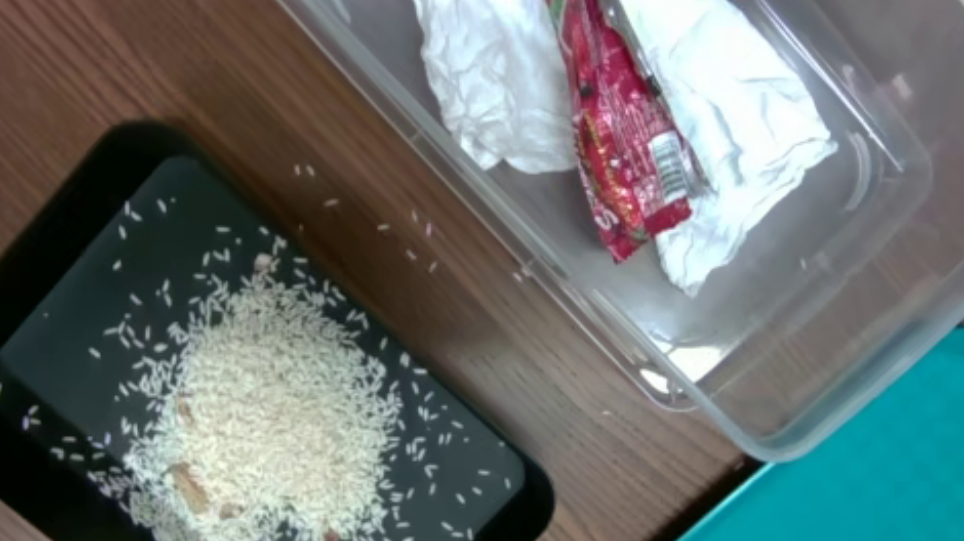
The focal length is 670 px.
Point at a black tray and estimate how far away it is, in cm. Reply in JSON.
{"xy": [144, 207], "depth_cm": 33.1}
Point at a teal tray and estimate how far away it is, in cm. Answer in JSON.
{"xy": [960, 503], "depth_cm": 38.3}
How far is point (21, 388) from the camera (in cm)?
34.3
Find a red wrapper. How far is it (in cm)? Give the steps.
Pixel: (636, 164)
Endpoints: (577, 129), (662, 104)
Apparent size = sqrt((662 - 577)^2 + (129 - 104)^2) = 89 px
Actual size ≈ 4.1 cm
Depth = focal length * actual size / apparent size = 670 * 4.1 / 89 = 30.9 cm
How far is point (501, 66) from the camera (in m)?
0.308
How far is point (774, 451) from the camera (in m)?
0.262
